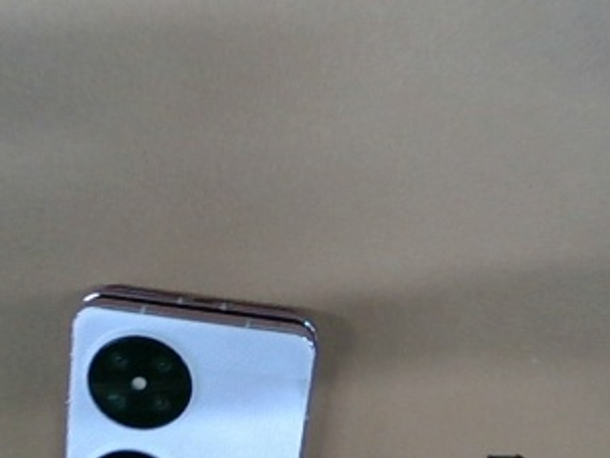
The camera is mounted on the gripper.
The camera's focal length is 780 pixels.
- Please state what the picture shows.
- The picture shows the upper part of a light-coloured phone with dark circular camera modules, lying on a mostly empty tan-brown surface.
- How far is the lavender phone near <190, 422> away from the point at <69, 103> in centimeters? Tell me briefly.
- Roughly 10.2 cm in a straight line.
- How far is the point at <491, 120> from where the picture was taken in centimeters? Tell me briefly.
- About 22.5 cm from the camera.
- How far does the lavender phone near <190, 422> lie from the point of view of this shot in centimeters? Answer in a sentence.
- The depth is 24.0 cm.
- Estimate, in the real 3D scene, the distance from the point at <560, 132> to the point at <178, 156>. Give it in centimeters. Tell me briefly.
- roughly 11.2 cm
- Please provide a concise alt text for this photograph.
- A pale phone with round black camera modules lies on a plain brown surface.
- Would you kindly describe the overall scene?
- A pale white or lavender phone, which appears to be a folding model, rests on a plain brownish surface and is partly cut off by the bottom edge of the image. One round black camera module is fully visible on it, and part of a second dark circle appears below. The rest of the surface is largely bare, with soft shadows and a small dark shape at the bottom edge toward the right.
